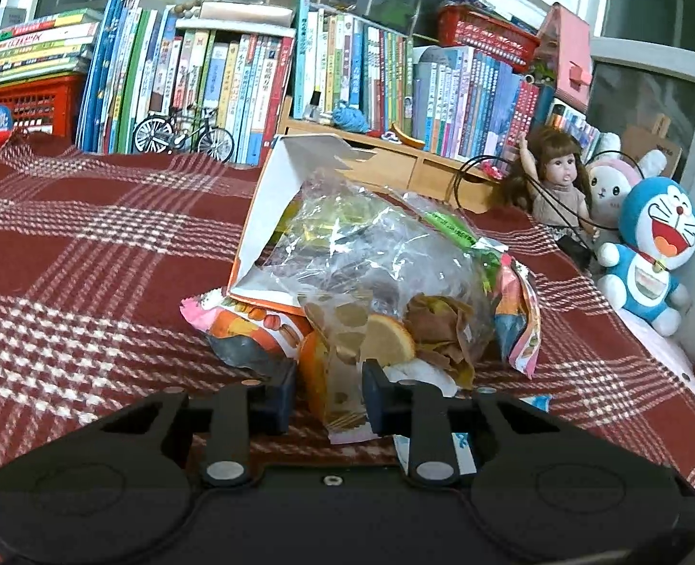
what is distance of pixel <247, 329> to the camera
It's roughly 17.5 centimetres from the lens.

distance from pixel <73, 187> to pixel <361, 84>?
Just about 50.0 centimetres.

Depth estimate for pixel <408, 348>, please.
Depth: 16.3 centimetres.

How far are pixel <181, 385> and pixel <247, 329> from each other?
Somewhere around 4.4 centimetres.

